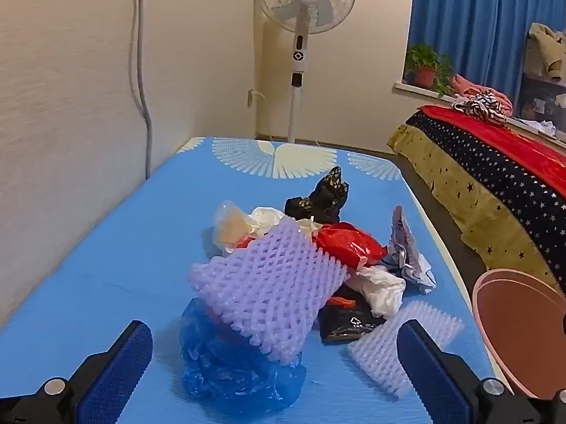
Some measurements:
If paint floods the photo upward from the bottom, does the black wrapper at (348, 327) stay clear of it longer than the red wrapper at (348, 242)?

no

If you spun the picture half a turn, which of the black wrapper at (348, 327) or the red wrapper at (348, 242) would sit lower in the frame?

the red wrapper

